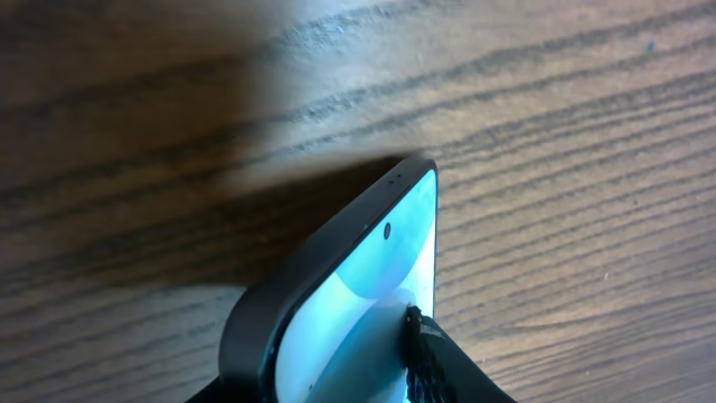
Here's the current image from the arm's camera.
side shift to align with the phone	0.6 centimetres to the left
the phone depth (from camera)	5.4 centimetres
